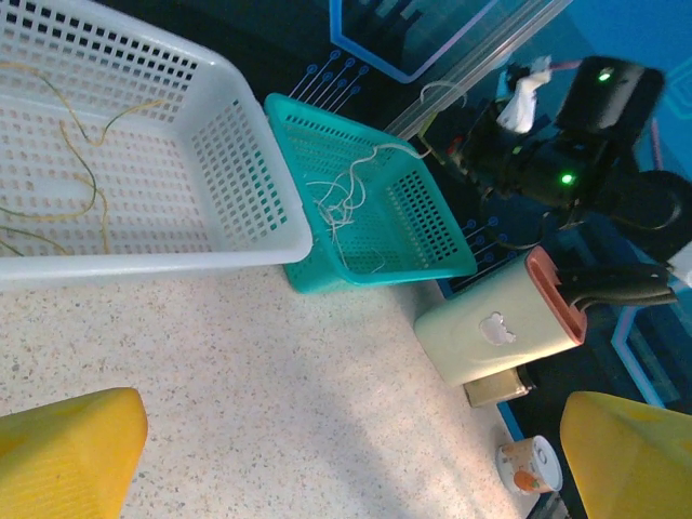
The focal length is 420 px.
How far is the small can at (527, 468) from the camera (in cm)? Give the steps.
True size ≈ 9.3 cm
Edge pixels: (499, 475), (558, 461)
Size in pixels = √((558 − 499)² + (475 − 461)²) = 61 px
Distance = focal length × true size ÷ size in pixels = 420 × 9.3 ÷ 61 = 64.0 cm
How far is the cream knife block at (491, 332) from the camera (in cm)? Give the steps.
True size ≈ 20.4 cm
Edge pixels: (434, 366), (558, 295)
Size in pixels = √((558 − 434)² + (366 − 295)²) = 143 px
Distance = focal length × true size ÷ size in pixels = 420 × 20.4 ÷ 143 = 59.9 cm
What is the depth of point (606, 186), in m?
0.338
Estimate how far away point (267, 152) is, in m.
0.445
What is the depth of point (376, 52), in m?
0.691
